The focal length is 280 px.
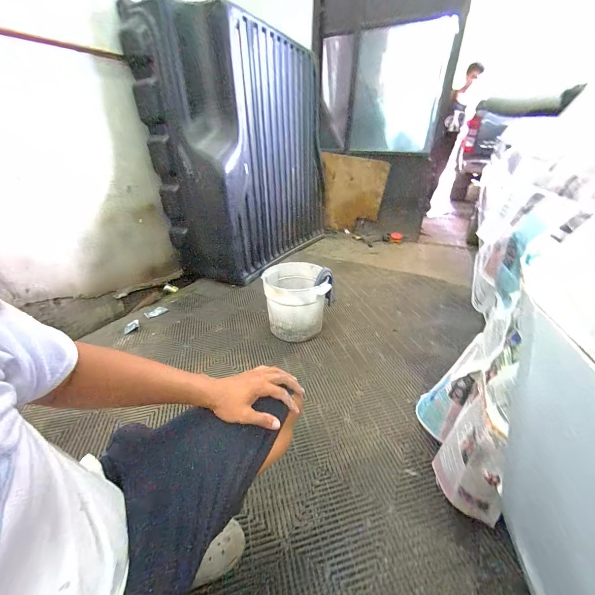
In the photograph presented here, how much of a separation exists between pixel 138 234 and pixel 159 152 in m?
0.555

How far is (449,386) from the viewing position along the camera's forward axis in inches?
31.68

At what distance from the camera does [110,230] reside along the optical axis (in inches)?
65.45

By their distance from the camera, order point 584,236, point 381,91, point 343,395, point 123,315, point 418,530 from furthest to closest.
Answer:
1. point 381,91
2. point 123,315
3. point 343,395
4. point 418,530
5. point 584,236

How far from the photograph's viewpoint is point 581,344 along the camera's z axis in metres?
0.375

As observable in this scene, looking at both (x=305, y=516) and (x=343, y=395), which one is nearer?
(x=305, y=516)

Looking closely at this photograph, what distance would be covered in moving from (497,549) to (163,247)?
1992 mm

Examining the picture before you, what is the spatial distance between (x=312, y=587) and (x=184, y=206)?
1734 mm

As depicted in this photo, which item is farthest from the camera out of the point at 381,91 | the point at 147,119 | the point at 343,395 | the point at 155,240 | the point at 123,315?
the point at 381,91

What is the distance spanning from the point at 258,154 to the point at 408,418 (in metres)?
1.708

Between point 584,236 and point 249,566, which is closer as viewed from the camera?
point 584,236

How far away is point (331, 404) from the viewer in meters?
1.038

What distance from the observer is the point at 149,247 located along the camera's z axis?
1.791 metres

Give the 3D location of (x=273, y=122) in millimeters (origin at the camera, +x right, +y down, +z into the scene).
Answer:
(-144, -1037, 1666)

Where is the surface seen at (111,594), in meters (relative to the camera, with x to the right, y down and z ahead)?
(-0.212, 0.340, 0.321)

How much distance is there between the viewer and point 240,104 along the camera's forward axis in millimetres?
1373

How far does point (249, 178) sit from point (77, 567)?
187.2 centimetres

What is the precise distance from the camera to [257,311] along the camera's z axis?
159.7cm

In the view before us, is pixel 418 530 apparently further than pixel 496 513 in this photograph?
Yes

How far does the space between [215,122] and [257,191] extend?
2.160 feet

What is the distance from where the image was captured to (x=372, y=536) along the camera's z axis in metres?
0.693

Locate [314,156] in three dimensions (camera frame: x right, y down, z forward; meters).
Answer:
(0.132, -1.095, 2.191)

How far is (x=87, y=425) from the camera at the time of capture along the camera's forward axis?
42.3 cm
